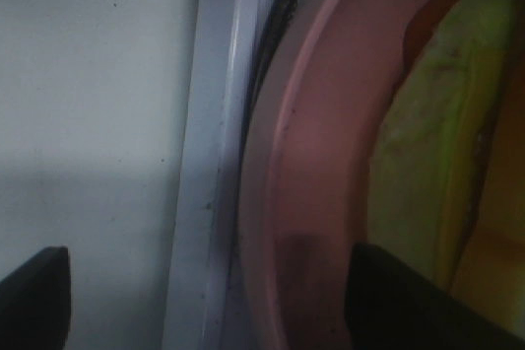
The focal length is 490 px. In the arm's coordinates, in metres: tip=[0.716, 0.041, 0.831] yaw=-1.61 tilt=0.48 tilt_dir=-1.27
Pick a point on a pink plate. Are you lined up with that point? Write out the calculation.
Pink plate: at (335, 69)
Where the gripper would land: (112, 192)
Offset right in the picture ≈ 0.064 m
Offset up in the picture ≈ 0.049 m
Picture right, in the arm's axes = (cos(yaw), sin(yaw)) = (cos(-1.61), sin(-1.61)) = (-0.039, -0.999)
Picture up, in the arm's axes = (-sin(yaw), cos(yaw)) = (0.999, -0.039)
Move = offset right · picture right + offset up · picture up = 0.064 · (-0.039, -0.999) + 0.049 · (0.999, -0.039) = (0.046, -0.066) m
Goal = tip + move = (0.716, 0.041) + (0.046, -0.066) = (0.762, -0.025) m
Distance to move = √(0.046² + (-0.066)²) = 0.080 m
Lined up (within 0.02 m)? 0.080 ≥ 0.02, so no
